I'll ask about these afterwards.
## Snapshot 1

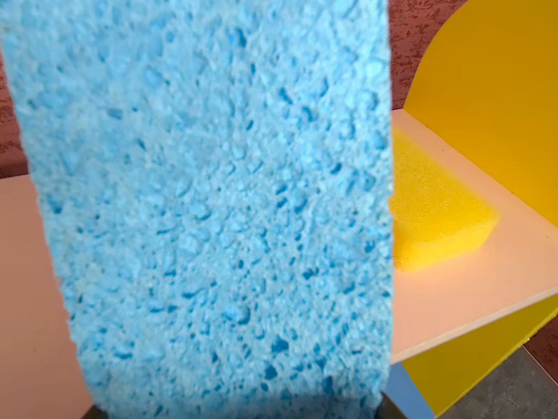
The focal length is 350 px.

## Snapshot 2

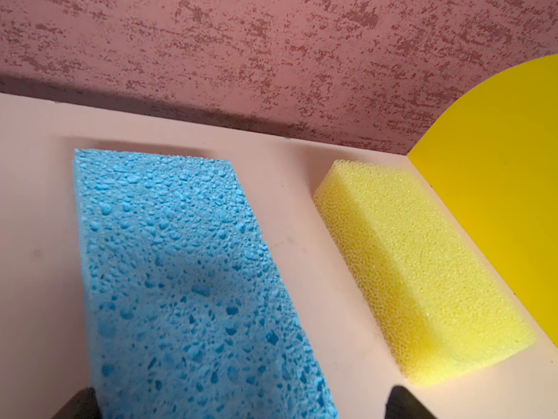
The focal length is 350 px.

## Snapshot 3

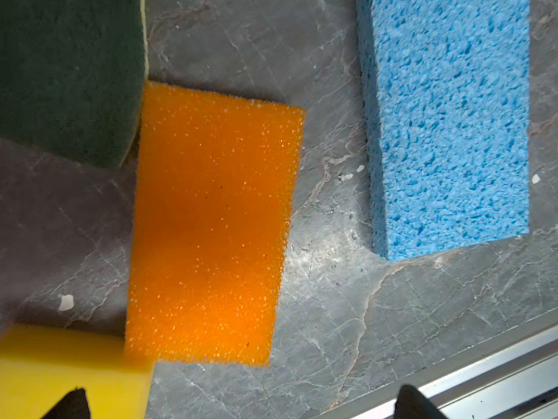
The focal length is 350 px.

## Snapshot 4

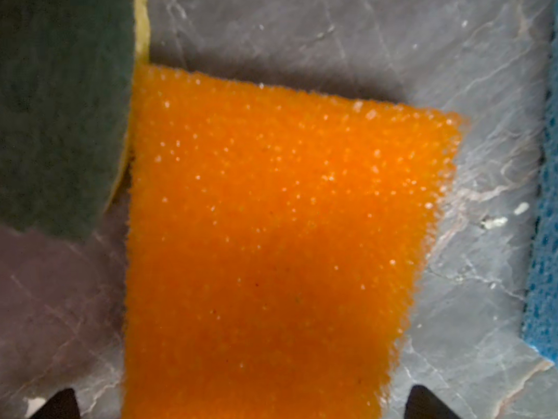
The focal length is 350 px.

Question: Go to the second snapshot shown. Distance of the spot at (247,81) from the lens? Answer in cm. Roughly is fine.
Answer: About 38cm

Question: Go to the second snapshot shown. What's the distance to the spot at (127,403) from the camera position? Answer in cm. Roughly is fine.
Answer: About 9cm

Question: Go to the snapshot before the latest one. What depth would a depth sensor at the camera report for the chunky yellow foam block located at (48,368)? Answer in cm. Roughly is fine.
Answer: About 14cm

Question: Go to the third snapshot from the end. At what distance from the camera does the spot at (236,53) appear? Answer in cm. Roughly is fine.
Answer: About 35cm

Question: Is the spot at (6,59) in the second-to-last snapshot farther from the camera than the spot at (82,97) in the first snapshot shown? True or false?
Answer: True

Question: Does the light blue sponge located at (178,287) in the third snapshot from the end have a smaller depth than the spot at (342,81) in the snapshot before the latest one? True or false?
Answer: True

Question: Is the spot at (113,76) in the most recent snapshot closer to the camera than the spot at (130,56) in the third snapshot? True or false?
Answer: True

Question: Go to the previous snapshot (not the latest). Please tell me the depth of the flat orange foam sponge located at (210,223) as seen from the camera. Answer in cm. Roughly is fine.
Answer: About 15cm

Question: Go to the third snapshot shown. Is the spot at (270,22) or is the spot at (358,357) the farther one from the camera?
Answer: The spot at (358,357)

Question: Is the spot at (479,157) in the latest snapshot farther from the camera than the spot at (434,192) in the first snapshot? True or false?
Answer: False

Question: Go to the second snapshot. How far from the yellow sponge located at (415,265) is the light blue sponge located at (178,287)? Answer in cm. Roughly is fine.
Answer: About 11cm

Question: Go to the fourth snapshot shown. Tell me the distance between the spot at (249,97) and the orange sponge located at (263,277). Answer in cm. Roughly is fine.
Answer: About 4cm

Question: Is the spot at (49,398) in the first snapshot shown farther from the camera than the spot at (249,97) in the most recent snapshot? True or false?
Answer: True

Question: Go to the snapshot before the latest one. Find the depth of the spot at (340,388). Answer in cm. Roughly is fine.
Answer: About 20cm

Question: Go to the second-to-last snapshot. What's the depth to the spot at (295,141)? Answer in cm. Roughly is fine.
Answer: About 15cm

